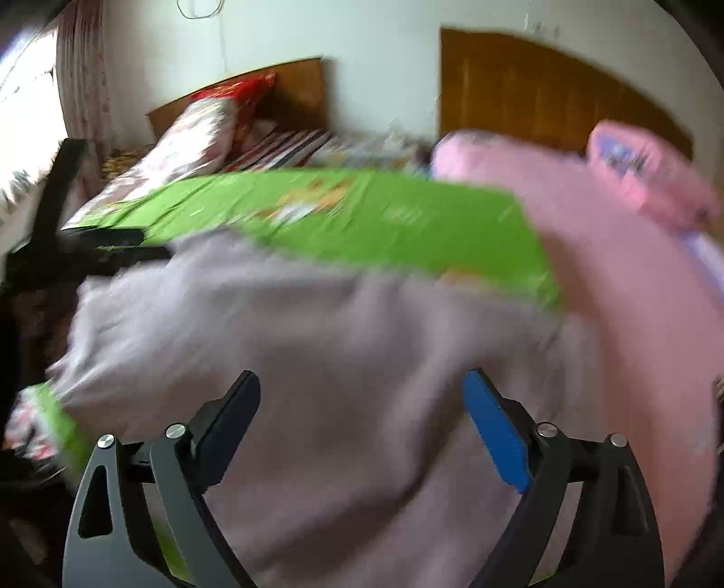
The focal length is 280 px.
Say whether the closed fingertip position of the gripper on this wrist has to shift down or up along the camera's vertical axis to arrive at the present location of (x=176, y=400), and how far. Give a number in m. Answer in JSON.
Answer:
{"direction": "down", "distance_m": 0.038}

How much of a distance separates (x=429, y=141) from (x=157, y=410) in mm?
1655

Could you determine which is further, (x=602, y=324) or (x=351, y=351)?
(x=602, y=324)

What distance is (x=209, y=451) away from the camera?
0.065 meters

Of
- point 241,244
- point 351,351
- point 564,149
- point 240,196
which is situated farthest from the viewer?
point 564,149

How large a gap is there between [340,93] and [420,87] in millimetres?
450

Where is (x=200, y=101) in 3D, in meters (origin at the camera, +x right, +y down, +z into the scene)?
(-0.944, -1.153, 1.094)

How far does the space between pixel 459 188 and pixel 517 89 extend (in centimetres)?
110.0

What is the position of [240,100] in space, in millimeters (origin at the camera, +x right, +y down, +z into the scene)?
(-648, -1054, 1086)

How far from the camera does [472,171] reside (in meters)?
0.733

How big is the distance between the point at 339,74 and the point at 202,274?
152.4 centimetres

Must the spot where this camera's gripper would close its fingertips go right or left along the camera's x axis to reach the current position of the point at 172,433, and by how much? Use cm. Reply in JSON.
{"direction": "left", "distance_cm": 5.8}

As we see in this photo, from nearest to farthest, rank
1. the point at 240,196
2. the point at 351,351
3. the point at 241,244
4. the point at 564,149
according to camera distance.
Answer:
1. the point at 351,351
2. the point at 241,244
3. the point at 240,196
4. the point at 564,149

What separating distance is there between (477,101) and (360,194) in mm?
1138

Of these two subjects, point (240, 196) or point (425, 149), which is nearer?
point (240, 196)

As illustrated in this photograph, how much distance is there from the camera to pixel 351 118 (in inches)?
53.34

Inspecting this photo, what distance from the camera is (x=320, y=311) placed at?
23.2 cm

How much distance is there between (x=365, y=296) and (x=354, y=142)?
138.7cm

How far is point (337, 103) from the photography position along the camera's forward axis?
1.298m

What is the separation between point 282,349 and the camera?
20.1 centimetres

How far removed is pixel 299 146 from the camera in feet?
4.081

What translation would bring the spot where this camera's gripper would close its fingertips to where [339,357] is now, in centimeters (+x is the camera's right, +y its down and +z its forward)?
(-1.9, 0.5, 6.8)

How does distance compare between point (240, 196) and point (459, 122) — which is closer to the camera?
point (240, 196)

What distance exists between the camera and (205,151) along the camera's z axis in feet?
3.196

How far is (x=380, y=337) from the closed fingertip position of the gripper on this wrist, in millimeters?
82

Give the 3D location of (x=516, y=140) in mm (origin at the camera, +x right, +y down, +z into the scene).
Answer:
(764, -796, 1066)

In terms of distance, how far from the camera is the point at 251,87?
1117 millimetres
